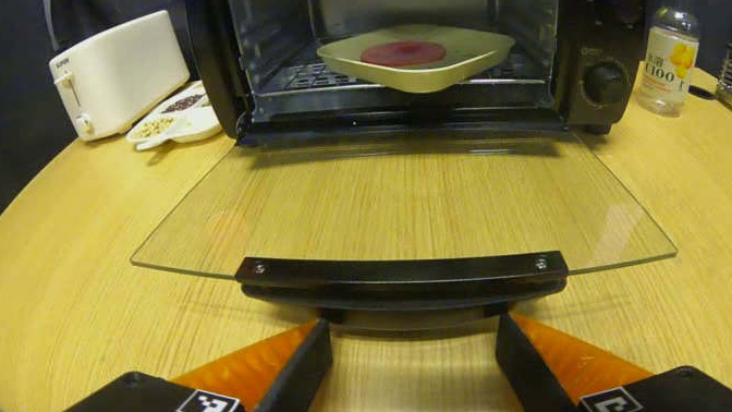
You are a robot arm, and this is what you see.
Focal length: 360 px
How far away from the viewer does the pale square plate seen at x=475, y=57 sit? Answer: approximately 0.230 m
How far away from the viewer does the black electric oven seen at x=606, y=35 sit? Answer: approximately 0.162 m
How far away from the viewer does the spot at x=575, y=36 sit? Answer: approximately 0.171 m
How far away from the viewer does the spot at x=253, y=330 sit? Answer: approximately 0.158 m
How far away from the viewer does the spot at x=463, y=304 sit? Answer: approximately 0.126 m
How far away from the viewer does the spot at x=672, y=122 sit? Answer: approximately 0.234 m
